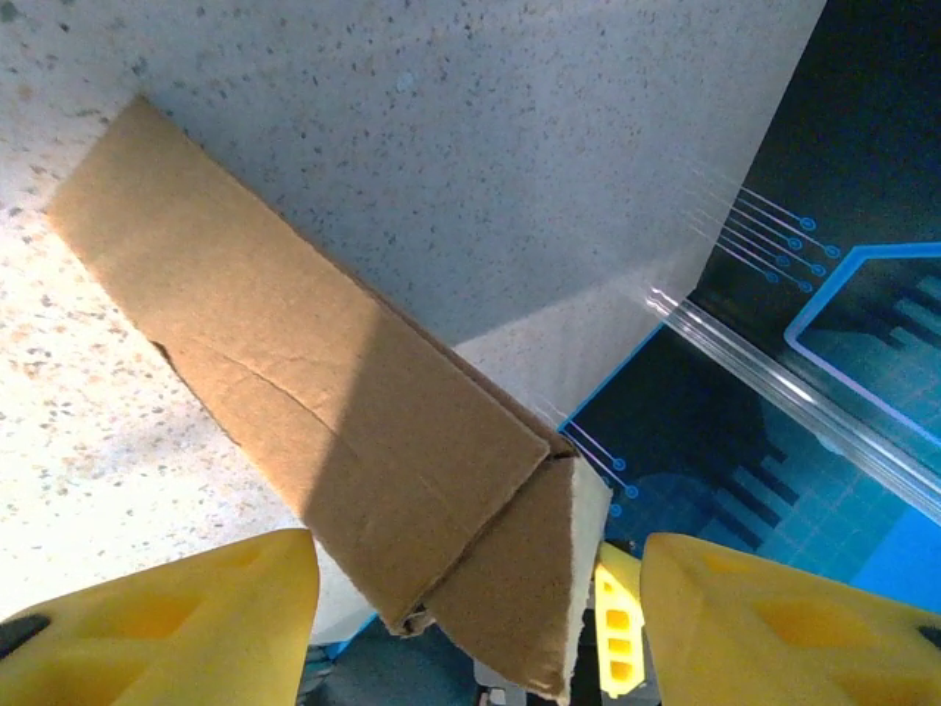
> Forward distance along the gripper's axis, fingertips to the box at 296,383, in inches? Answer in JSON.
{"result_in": 1.1}
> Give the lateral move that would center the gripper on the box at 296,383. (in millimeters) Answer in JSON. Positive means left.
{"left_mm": 36}
